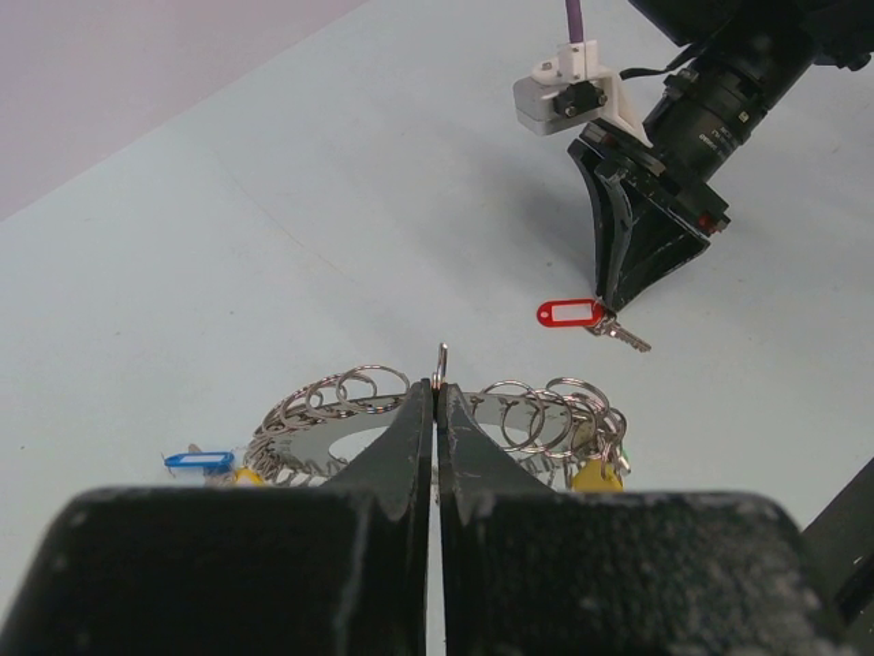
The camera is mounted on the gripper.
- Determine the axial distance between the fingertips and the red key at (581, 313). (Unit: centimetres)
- 18.5 centimetres
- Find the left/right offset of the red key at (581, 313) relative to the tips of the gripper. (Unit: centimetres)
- right: 10.8 centimetres
